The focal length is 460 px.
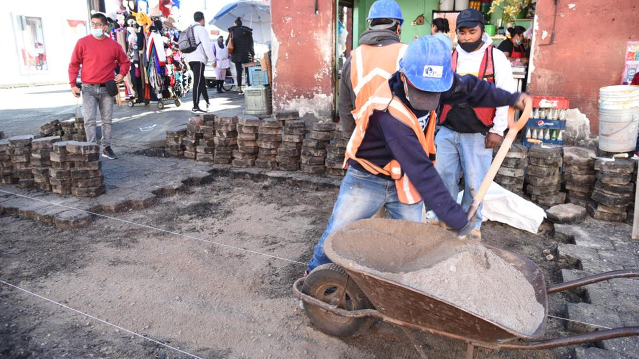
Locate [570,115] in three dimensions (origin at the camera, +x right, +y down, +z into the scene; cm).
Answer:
(363, -92, 670)

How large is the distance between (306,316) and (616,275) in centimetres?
198

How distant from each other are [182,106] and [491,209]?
8.87m

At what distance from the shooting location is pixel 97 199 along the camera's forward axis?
562 cm

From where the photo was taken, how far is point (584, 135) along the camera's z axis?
263 inches

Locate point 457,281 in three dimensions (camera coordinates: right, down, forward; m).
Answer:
(0.73, 0.54, 2.45)

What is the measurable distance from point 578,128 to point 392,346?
519cm

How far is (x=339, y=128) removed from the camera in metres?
6.29

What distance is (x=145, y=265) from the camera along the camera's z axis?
424 cm

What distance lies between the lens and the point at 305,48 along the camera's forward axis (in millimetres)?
8352

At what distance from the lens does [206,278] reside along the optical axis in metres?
4.00

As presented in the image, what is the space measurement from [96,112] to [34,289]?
4.21m

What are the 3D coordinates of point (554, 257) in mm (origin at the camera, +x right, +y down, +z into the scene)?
(2204, 732, 4348)

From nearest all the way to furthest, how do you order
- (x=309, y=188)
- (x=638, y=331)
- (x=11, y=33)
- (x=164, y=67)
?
(x=638, y=331)
(x=309, y=188)
(x=164, y=67)
(x=11, y=33)

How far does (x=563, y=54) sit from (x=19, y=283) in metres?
7.10

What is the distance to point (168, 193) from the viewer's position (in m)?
6.12

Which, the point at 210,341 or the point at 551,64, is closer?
the point at 210,341

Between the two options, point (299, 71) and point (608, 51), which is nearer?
point (608, 51)

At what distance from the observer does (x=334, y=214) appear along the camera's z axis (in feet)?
10.6

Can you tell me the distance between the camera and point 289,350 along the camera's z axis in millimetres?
3080

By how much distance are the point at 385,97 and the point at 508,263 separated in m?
1.23

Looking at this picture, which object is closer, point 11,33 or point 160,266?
point 160,266

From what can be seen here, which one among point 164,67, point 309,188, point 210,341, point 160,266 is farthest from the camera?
point 164,67
